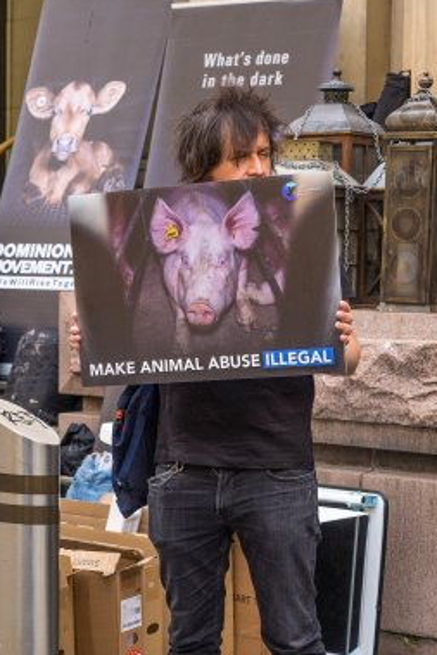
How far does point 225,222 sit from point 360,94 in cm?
504

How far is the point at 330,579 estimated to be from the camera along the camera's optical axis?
245 inches

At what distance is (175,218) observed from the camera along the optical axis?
14.5ft

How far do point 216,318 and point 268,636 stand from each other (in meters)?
0.86

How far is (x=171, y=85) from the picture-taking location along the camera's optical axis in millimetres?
9544

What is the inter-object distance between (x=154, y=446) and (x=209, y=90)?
5012 millimetres

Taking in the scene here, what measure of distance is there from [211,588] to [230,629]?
1.63 m

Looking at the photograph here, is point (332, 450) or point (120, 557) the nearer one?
point (120, 557)

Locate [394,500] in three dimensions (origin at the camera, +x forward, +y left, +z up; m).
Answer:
(6.47, -0.69, -0.68)

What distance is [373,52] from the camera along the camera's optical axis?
922cm

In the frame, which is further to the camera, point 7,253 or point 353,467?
point 7,253

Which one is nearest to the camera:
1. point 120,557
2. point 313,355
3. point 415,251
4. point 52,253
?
point 313,355

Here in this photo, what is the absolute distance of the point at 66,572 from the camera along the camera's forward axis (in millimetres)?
5408

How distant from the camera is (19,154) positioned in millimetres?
9992

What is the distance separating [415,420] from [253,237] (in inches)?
88.5

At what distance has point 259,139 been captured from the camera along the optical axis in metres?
4.38

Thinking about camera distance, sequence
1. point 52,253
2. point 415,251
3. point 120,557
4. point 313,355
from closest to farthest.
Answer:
1. point 313,355
2. point 120,557
3. point 415,251
4. point 52,253

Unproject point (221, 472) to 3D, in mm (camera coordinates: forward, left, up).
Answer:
(4337, -9, -382)

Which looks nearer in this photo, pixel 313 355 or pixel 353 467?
pixel 313 355

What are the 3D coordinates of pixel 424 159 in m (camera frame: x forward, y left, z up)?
(6.63, -0.82, 0.67)

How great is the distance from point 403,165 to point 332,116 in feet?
2.51

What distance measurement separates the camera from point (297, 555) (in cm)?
434

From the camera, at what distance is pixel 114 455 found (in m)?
4.71
